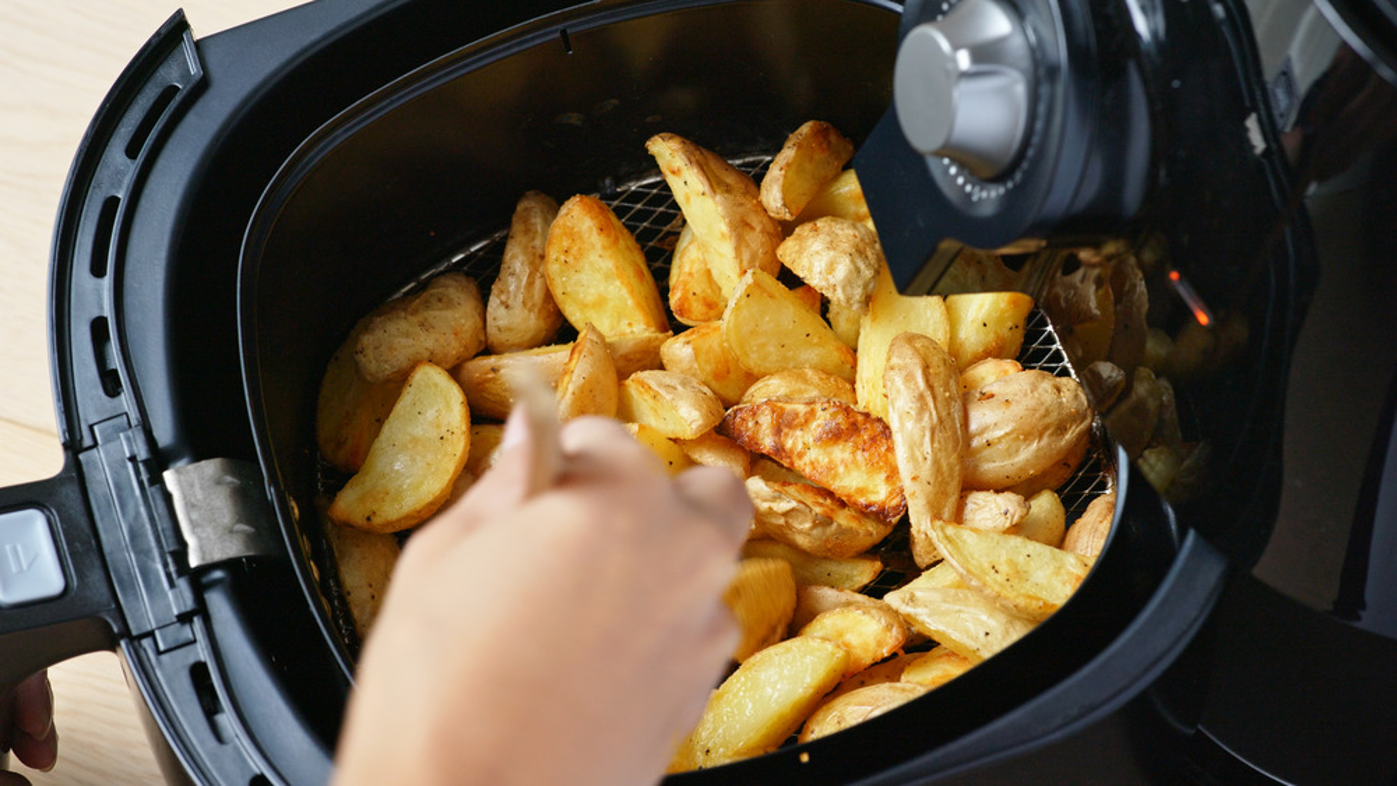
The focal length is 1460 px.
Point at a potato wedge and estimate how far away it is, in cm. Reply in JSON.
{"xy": [926, 433], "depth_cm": 44.7}
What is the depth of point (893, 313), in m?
0.482
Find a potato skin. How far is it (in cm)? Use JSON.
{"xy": [524, 282], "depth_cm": 52.1}
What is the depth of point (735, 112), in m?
0.544
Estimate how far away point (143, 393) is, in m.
0.429
